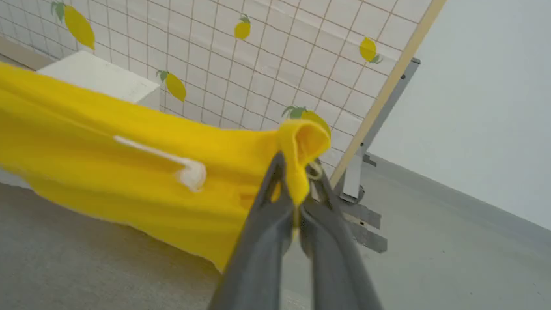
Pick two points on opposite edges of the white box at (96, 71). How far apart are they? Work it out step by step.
Real size ≈ 22.7 cm
Edges: (58, 60), (156, 90)
Size in pixels = √((156 − 58)² + (90 − 60)²) = 102 px
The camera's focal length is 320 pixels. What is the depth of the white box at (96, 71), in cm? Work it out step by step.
Depth = focal length × real size ÷ size in pixels = 320 × 22.7 ÷ 102 = 71.2 cm
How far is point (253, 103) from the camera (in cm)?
69.4
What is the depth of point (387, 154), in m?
0.884
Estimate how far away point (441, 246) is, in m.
0.783
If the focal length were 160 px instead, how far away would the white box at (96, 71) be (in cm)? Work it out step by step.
Depth = focal length × real size ÷ size in pixels = 160 × 22.7 ÷ 102 = 35.6 cm
